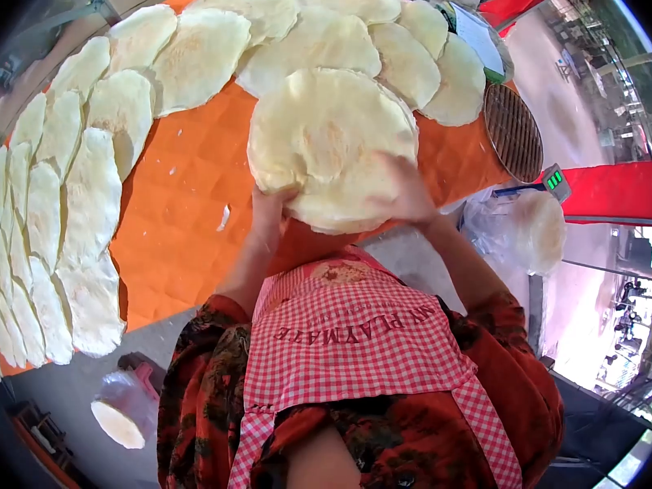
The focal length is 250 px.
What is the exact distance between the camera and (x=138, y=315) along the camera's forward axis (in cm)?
47.6

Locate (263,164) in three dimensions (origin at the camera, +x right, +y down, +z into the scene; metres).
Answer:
(-0.121, -0.152, 0.452)

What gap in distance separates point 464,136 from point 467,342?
2.148 ft

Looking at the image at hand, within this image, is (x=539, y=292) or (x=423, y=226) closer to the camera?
(x=423, y=226)

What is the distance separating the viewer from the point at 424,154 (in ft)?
1.97

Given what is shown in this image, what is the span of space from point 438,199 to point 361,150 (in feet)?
0.86

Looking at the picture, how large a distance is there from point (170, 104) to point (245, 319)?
1.725 ft

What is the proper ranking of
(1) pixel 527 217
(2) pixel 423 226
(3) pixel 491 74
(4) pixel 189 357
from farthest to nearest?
(1) pixel 527 217, (3) pixel 491 74, (2) pixel 423 226, (4) pixel 189 357

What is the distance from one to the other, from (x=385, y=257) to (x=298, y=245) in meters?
1.00

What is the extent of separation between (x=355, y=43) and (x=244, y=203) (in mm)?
530

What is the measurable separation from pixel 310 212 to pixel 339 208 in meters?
0.06

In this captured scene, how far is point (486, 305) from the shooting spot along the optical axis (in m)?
0.35

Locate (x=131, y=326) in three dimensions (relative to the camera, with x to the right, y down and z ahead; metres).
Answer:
(-0.504, 0.211, 0.477)

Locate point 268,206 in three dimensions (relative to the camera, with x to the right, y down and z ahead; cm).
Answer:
(-9.9, -6.5, 42.3)

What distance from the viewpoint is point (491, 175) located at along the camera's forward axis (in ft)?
2.16

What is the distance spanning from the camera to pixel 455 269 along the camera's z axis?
396mm

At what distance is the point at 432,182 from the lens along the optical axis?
614 millimetres

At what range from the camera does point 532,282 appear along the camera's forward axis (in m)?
1.75

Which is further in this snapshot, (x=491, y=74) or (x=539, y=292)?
(x=539, y=292)

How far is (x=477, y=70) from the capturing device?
1.981 feet

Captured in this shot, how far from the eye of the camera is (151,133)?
0.45 meters

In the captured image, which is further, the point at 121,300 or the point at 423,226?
the point at 121,300

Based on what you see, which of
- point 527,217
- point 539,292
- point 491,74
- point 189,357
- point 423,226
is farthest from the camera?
point 539,292
